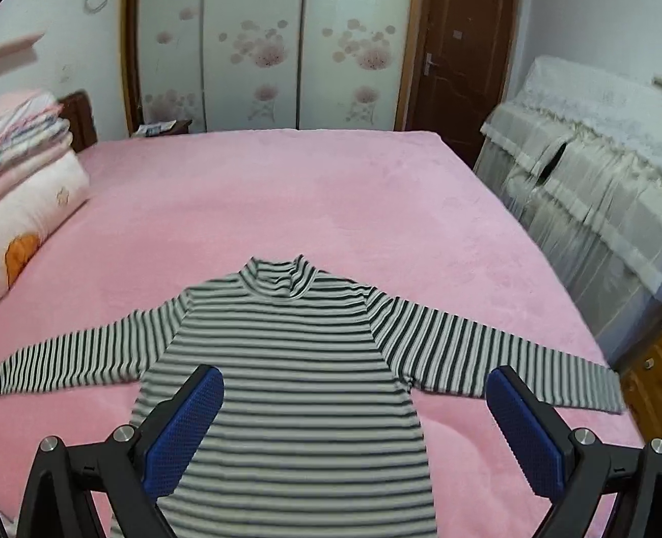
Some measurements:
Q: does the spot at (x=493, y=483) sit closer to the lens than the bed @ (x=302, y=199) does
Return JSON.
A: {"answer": true}
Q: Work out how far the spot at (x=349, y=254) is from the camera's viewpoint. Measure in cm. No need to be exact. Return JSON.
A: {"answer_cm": 66}
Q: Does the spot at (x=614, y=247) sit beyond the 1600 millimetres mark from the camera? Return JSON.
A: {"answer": false}
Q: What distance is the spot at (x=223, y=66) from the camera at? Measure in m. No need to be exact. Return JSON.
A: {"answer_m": 1.72}
